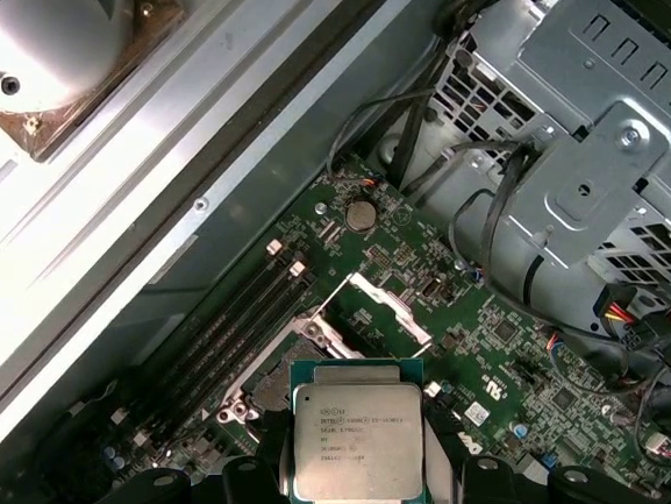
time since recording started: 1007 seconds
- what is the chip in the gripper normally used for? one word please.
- computing
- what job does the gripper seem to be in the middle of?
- it seems to be installing a processor into a computer's motherboard.
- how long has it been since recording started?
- it's been 1007 seconds since recording started.
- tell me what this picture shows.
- a gripper holds an intel processor above a green motherboard inside an open metal computer case with dark cables running through it.
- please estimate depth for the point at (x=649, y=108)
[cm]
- 23.2 centimetres
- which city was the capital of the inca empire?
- cusco, in modern peru
